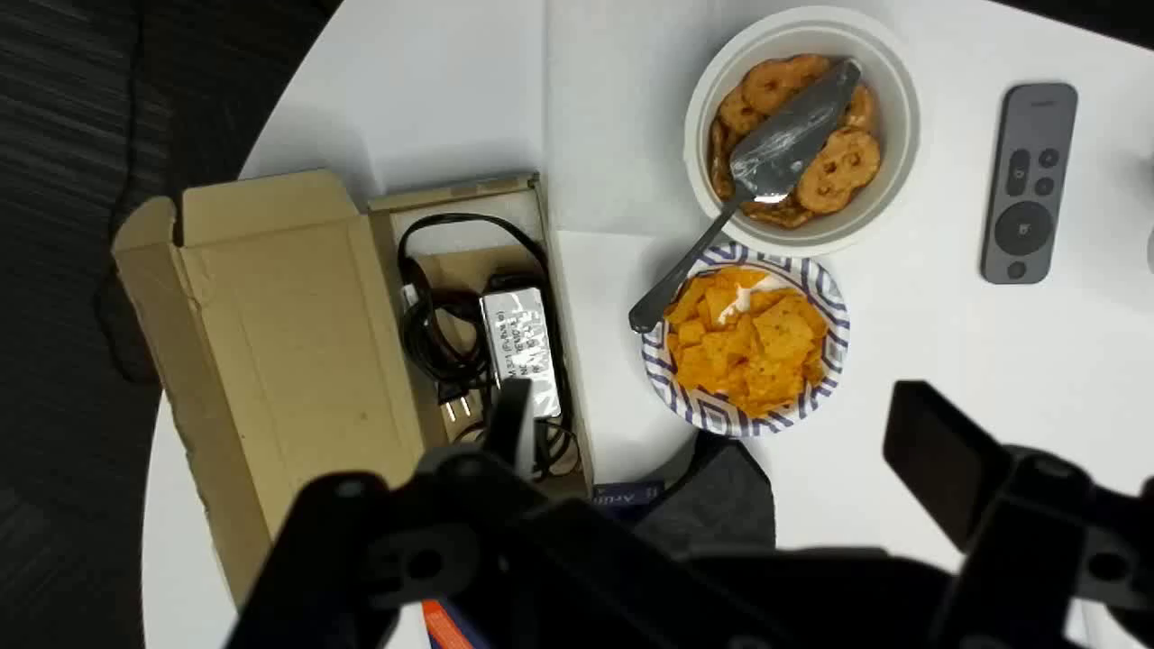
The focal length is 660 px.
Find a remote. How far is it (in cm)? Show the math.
Pixel: (1039, 106)
Endpoints: (1010, 283), (1043, 84)
Span in the image = √((1043 - 1010)² + (283 - 84)²) = 202 px
True span ≈ 13.9 cm
Depth = focal length · true span / span in the image = 660 · 13.9 / 202 = 45.4 cm
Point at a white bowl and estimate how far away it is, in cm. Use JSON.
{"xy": [835, 32], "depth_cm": 41.6}
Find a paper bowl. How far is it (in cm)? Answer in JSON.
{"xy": [703, 406], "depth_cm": 51.3}
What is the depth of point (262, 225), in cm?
46.2
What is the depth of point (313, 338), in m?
0.485
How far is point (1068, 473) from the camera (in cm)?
11.3
